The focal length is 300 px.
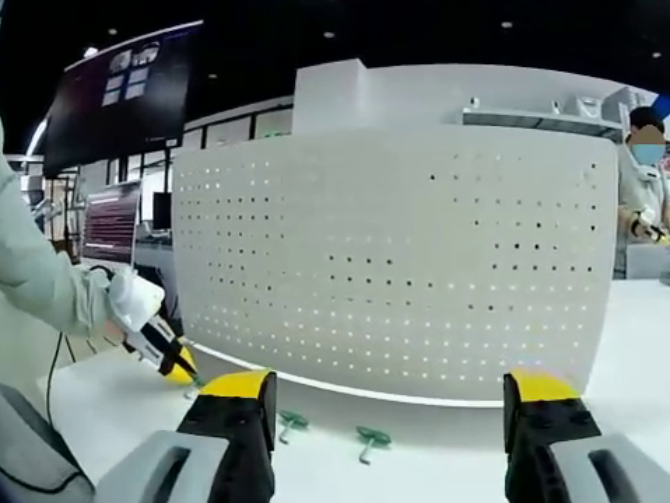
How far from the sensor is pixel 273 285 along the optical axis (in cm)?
43.0

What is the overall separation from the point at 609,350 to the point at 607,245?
0.323 metres

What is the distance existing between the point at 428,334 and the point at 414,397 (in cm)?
10.4

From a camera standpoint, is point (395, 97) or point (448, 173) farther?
point (395, 97)

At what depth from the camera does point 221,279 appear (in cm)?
47.4

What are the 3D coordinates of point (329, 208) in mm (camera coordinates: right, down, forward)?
(-8, -55, 378)

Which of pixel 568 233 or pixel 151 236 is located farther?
pixel 151 236

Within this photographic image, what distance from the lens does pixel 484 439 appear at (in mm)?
272

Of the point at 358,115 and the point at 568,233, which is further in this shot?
the point at 358,115

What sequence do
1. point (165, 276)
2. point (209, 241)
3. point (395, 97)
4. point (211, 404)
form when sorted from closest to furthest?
1. point (211, 404)
2. point (209, 241)
3. point (165, 276)
4. point (395, 97)

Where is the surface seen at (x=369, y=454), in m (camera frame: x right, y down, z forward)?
(0.030, 0.231, 0.278)

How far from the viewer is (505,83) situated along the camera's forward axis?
2158mm

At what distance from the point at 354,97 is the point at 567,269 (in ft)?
9.244

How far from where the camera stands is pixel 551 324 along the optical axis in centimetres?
29.0

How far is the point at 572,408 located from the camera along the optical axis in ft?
0.198

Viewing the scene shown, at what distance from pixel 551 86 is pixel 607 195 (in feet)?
9.424

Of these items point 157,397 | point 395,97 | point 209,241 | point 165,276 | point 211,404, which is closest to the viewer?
point 211,404

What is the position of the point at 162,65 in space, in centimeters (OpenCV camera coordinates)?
(-46.8, -45.8, 55.6)

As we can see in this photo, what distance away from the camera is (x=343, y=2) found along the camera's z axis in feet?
6.097

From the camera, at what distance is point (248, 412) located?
0.275 ft

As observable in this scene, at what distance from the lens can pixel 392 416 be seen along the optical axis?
1.136 feet

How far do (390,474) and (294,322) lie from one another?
0.249 metres

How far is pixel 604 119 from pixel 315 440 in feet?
10.044
